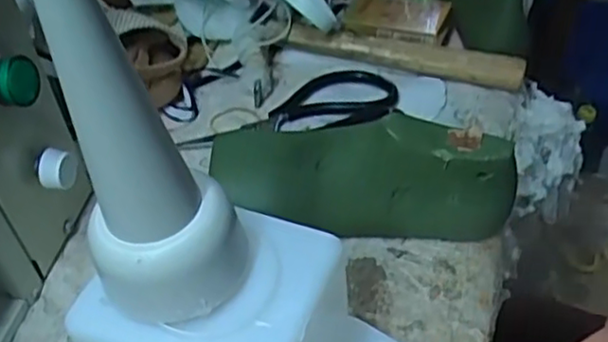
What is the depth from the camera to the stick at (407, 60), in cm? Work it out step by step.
Edge pixels: (287, 39), (524, 75)
True size across the view ≈ 20.9 cm
Size in the image = √((524 − 287)² + (75 − 39)²) = 240 px
Focal length ≈ 670 px
Depth = focal length × true size / size in the image = 670 × 20.9 / 240 = 58.3 cm
